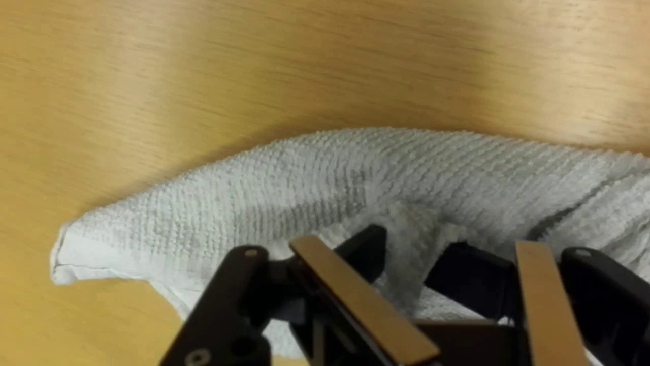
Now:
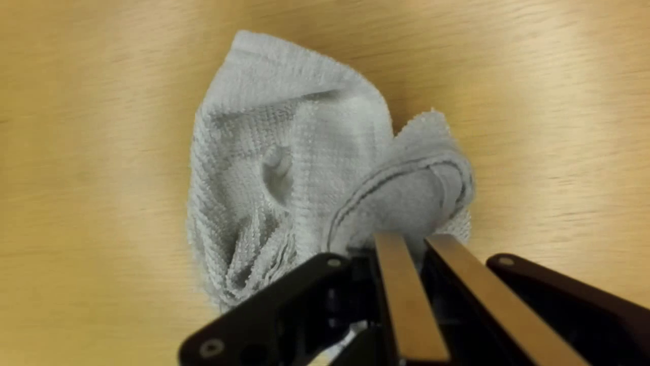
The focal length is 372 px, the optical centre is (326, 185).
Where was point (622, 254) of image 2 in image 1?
out of view
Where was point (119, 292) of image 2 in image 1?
[50, 136]
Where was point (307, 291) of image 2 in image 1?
on the gripper
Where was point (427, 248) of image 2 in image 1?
on the gripper
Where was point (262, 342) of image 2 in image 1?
on the gripper
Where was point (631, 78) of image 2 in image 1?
out of view
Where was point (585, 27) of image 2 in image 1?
out of view
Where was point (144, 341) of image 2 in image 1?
[62, 208]
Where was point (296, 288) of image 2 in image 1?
on the gripper
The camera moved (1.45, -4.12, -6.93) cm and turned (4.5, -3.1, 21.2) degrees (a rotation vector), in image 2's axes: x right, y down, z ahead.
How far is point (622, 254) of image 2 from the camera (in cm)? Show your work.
Same point in image 1: out of view, so can't triangulate
Depth by eye ≈ 22.7 cm
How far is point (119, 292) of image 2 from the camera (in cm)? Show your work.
Same point in image 1: (50, 136)
Lens distortion: small
Without the rotation = (50, 136) rotated by (-4.5, 3.1, -21.2) degrees = (85, 262)
Parallax in x = 85 - 119 = -34 px
Pixels from centre = 85 - 326 = -241 px
Depth = (focal length · move right - pixels from centre · move ahead) / parallax = (372 · 1.45 - (-241) · (-6.93)) / (-34) = (539.4 - 1670.13) / (-34) = -1130.73 / (-34) = 33.3 cm
